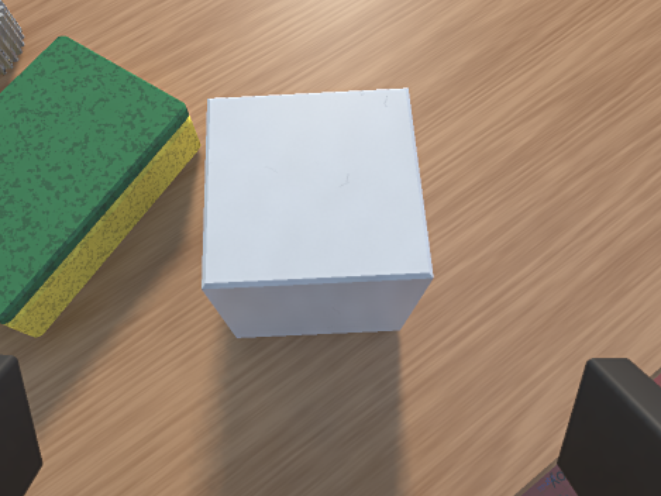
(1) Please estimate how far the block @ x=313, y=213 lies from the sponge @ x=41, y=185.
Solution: 10.1 cm.
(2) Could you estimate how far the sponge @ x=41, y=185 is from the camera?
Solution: 16.6 cm.
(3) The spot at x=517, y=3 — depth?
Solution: 23.5 cm.
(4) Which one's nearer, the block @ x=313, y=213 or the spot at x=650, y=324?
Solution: The block @ x=313, y=213.
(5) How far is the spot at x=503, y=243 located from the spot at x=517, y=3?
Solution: 11.8 cm.
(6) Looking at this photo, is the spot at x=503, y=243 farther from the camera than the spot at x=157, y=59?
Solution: No.
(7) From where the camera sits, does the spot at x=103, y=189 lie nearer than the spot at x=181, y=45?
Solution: Yes.
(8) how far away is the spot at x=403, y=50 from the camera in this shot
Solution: 22.4 cm.
